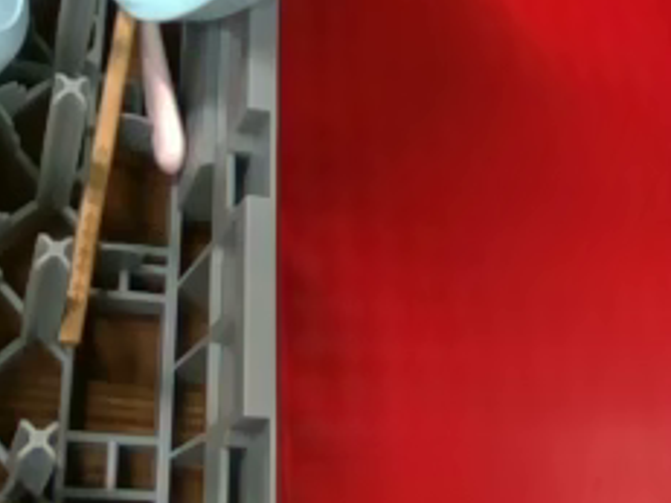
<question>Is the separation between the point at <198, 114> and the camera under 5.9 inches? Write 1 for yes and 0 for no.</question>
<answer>0</answer>
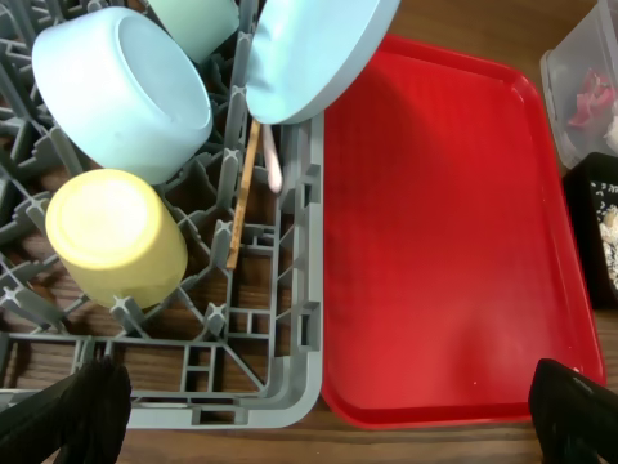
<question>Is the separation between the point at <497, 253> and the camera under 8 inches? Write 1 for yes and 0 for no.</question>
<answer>0</answer>
